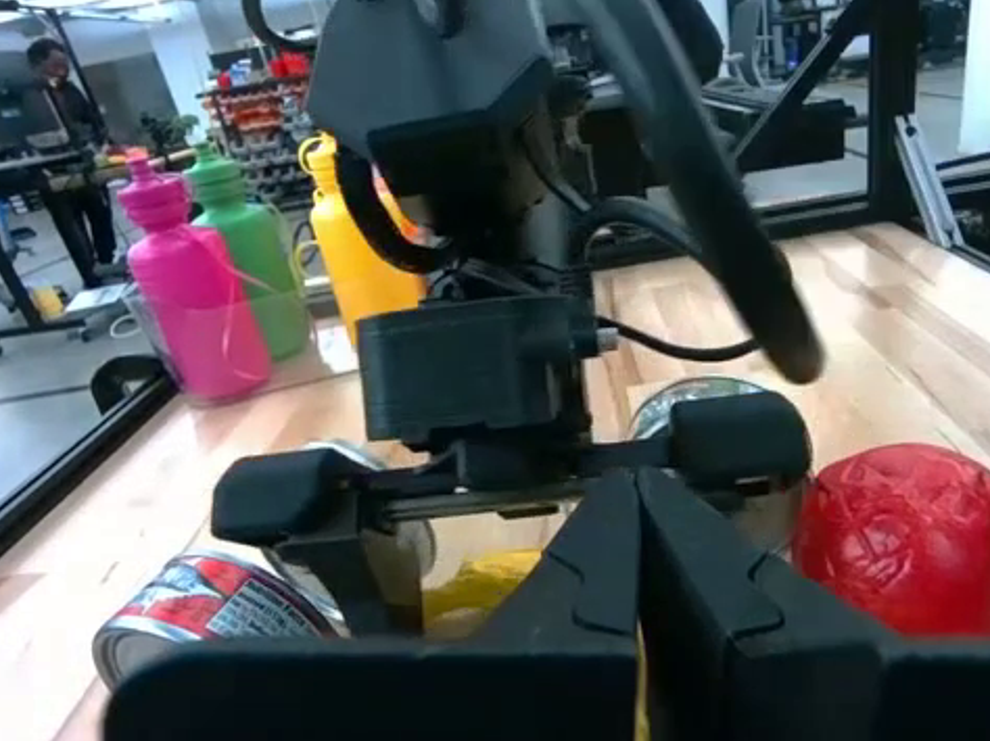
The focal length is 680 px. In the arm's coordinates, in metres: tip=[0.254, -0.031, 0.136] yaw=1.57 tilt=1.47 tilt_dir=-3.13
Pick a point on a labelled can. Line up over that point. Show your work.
Labelled can: at (214, 608)
Where the gripper would land: below the picture
Gap right in the picture ≈ -0.137 m
Gap up in the picture ≈ 0.067 m
Picture right, in the arm's axes = (cos(yaw), sin(yaw)) = (cos(1.57), sin(1.57)) = (0.001, 1.000)
Picture up, in the arm's axes = (-sin(yaw), cos(yaw)) = (-1.000, 0.001)
Move = gap right × picture right + gap up × picture up = -0.137 × (0.001, 1.000) + 0.067 × (-1.000, 0.001) = (-0.067, -0.137) m
Target = tip + move = (0.254, -0.031) + (-0.067, -0.137) = (0.187, -0.168) m
Distance to move = √((-0.067)² + (-0.137)²) = 0.153 m
Lined up to begin with (within 0.02 m)? 0.153 ≥ 0.02, so no
